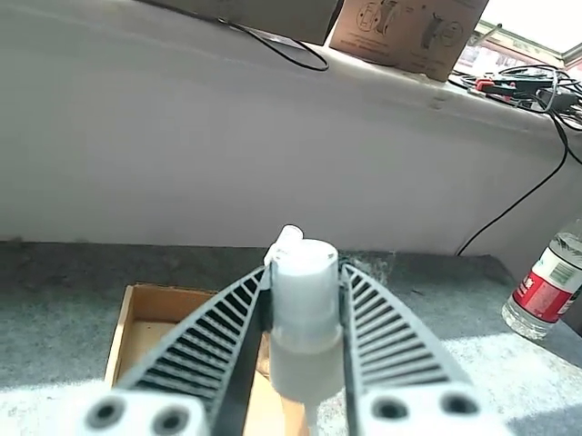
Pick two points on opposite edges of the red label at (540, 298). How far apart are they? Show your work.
Actual span ≈ 4.9 cm
Opposite edges: (532, 315), (548, 283)
Span in the image = √((548 − 532)² + (315 − 283)²) = 36 px
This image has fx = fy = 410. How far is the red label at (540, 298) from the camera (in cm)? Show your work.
Distance = focal length × actual span / span in the image = 410 × 4.9 / 36 = 55.8 cm
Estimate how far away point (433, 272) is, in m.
0.66
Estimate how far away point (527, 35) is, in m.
1.12
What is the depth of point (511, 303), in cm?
59.2
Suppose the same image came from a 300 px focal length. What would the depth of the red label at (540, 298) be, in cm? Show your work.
Distance = focal length × actual span / span in the image = 300 × 4.9 / 36 = 40.8 cm
